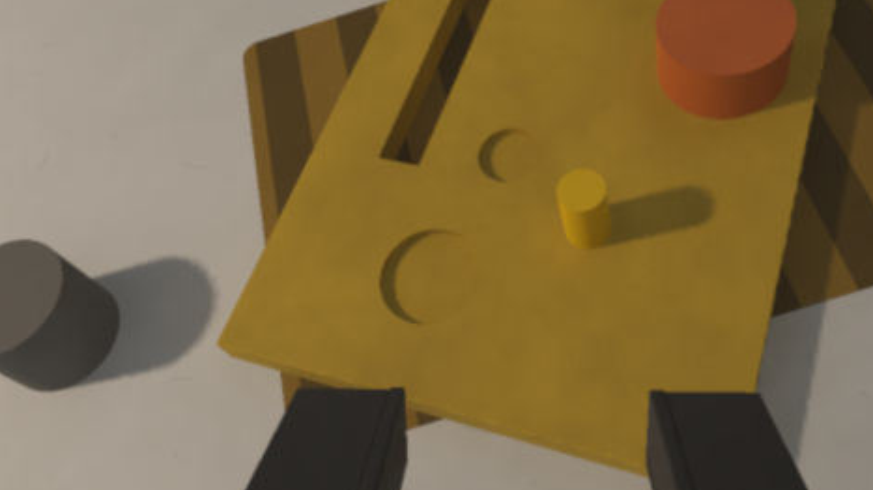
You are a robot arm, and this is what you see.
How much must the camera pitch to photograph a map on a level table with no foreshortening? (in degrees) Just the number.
32
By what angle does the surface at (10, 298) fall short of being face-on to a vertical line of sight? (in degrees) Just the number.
0
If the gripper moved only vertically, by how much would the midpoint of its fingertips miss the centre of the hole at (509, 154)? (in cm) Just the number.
16
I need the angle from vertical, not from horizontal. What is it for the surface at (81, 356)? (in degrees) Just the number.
0
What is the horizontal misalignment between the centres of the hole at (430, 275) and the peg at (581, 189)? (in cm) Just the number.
6
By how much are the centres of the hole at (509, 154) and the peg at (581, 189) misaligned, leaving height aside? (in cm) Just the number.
5
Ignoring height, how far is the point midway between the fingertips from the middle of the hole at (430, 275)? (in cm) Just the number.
12
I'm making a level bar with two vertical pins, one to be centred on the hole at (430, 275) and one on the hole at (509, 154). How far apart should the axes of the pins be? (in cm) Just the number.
6
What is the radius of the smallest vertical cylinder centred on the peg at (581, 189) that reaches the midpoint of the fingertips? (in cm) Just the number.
12
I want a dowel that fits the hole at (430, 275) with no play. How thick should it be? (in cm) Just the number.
4
